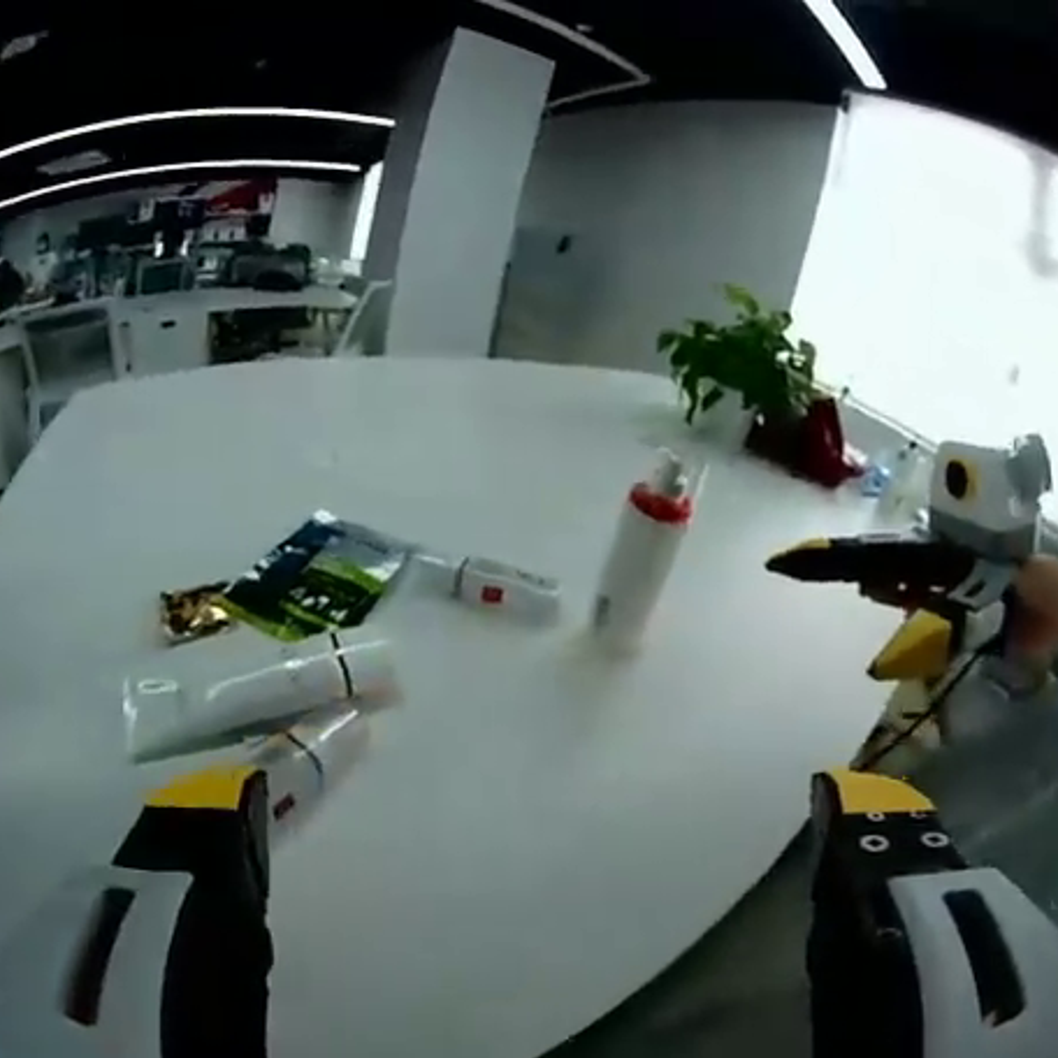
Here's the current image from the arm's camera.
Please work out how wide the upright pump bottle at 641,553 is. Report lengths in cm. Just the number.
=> 4.5
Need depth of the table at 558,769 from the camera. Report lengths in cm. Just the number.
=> 28.2
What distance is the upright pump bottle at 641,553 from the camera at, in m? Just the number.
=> 0.336
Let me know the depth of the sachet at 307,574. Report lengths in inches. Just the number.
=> 14.7
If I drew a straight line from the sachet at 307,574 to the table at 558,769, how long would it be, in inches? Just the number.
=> 9.9
